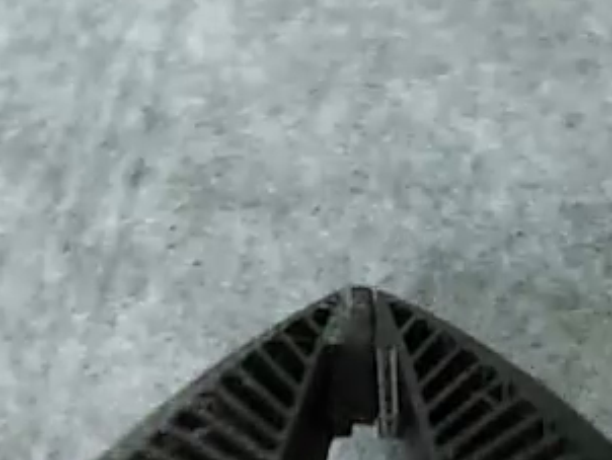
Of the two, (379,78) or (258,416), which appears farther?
(379,78)

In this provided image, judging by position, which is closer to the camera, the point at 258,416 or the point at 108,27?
the point at 258,416

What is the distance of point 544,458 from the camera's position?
0.09m

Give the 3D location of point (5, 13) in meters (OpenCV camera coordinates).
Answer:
(-0.049, -0.036, 0.155)

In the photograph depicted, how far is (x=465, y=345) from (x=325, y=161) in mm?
45

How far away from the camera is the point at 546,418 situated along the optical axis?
0.315 ft

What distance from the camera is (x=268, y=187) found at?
145 mm

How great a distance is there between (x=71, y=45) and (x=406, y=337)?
0.08m

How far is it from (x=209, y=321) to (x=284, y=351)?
1.31 inches

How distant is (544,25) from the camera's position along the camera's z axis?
0.14 m

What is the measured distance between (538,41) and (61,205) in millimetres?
80

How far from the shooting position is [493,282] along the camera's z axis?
0.14m

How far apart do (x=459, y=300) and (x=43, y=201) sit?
0.07m

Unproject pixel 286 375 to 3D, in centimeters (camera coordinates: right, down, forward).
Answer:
(-0.2, 1.7, 11.1)

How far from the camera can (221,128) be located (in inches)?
5.76

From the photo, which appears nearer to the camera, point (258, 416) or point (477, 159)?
point (258, 416)

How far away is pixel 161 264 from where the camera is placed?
14.9cm

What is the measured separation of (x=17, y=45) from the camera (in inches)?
6.09

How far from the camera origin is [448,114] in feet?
0.45

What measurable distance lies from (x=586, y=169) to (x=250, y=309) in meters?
0.06

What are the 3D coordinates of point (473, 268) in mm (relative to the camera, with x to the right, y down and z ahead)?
(25, 6, 137)
